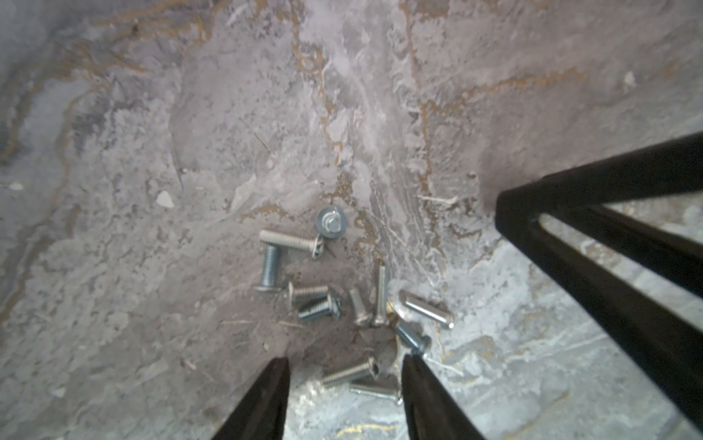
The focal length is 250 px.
What horizontal-and-vertical displacement aligns the gripper with the small silvery screw at (320,307)? (Unit: cm)
=> left by 1.0; up by 1.8
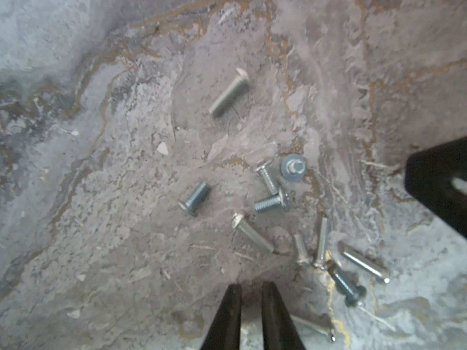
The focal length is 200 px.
What horizontal-and-vertical displacement aligns the gripper with the small silvery screw at (189,206)? (Unit: cm)
=> left by 2.9; up by 3.6
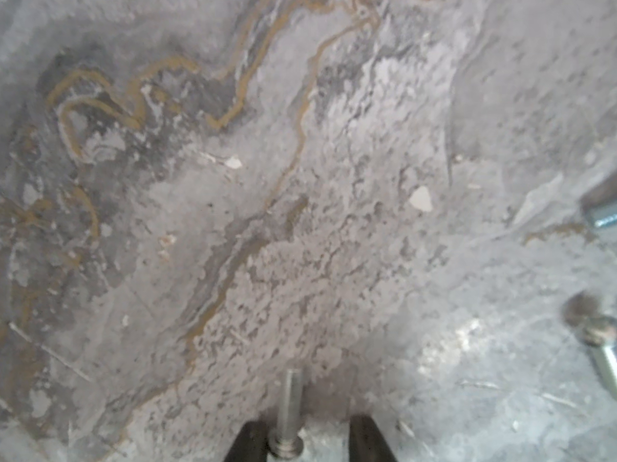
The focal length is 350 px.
What horizontal-and-vertical displacement aligns the gripper with the small silvery screw at (601,334)? (Unit: cm)
=> right by 6.9; up by 3.2
